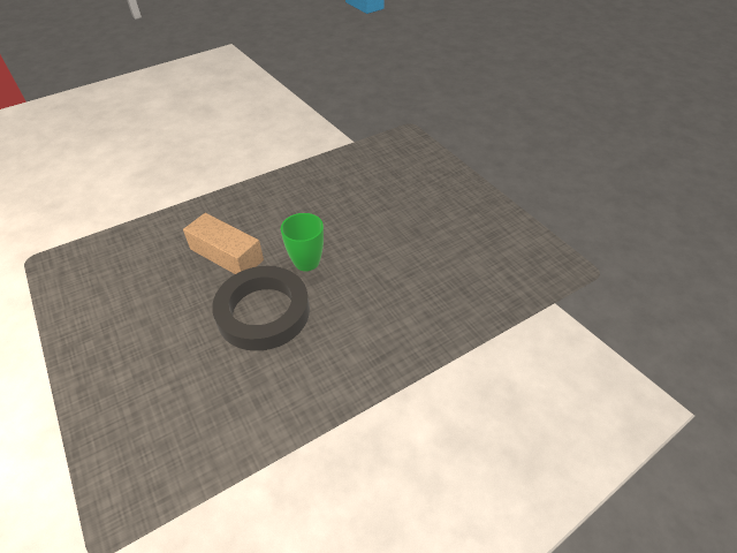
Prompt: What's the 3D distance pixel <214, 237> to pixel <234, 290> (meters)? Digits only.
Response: 0.089

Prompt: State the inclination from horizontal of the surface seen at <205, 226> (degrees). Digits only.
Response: 0

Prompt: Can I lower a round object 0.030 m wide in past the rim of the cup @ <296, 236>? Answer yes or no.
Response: Yes

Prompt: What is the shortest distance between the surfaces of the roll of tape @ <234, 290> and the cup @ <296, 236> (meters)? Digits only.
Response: 0.018

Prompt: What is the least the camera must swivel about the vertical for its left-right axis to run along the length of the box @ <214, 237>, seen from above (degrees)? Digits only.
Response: 34

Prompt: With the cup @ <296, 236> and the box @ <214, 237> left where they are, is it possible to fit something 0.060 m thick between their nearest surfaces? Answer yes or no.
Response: No

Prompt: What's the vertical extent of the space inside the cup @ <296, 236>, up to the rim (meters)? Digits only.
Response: 0.061

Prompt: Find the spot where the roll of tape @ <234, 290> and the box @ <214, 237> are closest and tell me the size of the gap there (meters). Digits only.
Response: 0.009

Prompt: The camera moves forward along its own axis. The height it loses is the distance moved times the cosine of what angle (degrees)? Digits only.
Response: 42

